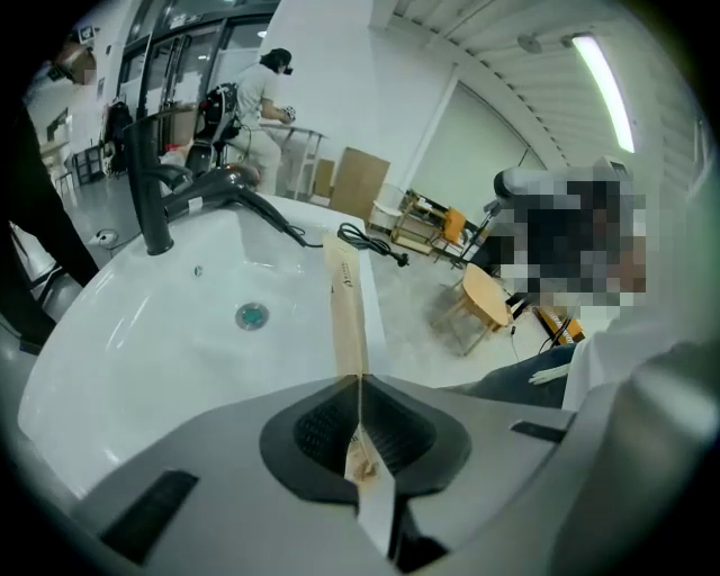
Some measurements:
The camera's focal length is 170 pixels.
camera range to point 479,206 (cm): 241.3
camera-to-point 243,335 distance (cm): 24.6
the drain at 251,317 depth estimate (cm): 27.2
